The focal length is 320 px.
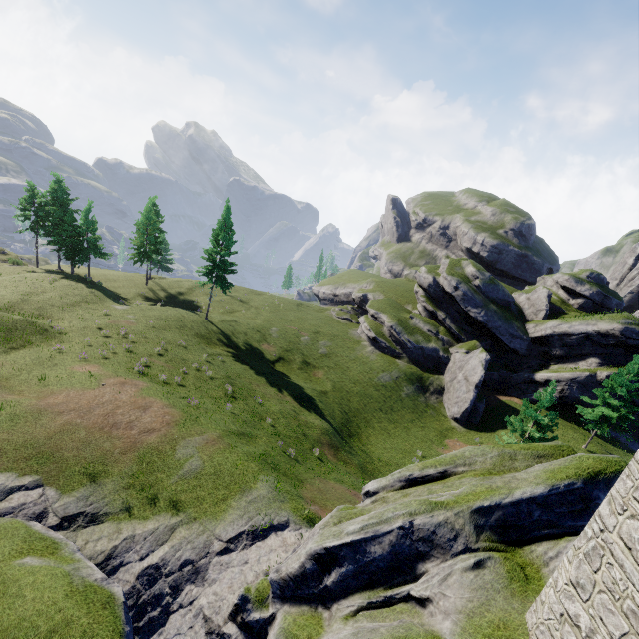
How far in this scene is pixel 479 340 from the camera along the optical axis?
147 feet

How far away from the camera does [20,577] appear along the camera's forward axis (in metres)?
9.96

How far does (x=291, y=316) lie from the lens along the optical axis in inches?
2116

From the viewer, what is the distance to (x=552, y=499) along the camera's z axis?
27.3 feet

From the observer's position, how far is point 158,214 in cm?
5206

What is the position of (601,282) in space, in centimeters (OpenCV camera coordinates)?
(3981, -528, 4509)

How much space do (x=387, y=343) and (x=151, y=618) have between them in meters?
39.4

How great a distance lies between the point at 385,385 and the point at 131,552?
32449mm

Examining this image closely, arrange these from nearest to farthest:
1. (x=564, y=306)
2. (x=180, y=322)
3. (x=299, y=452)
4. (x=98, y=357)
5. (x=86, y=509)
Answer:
(x=86, y=509) → (x=299, y=452) → (x=98, y=357) → (x=180, y=322) → (x=564, y=306)

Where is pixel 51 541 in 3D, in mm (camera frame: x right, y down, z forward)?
(-9892, 8197, 11789)

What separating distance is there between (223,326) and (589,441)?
42.6 metres

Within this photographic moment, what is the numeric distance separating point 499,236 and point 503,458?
214ft

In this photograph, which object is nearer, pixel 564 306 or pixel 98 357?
pixel 98 357

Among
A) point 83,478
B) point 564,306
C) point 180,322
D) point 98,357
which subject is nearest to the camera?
point 83,478

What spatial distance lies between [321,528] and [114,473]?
11.6 metres

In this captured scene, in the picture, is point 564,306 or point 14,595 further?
point 564,306

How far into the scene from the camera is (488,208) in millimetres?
70375

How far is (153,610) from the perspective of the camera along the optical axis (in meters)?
12.1

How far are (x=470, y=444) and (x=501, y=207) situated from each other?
185ft

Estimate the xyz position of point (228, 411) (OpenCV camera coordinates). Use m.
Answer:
(-6.96, 7.03, 24.33)

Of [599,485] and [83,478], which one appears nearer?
[599,485]

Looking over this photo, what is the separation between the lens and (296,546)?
44.8 feet

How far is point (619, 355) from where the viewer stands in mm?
35344
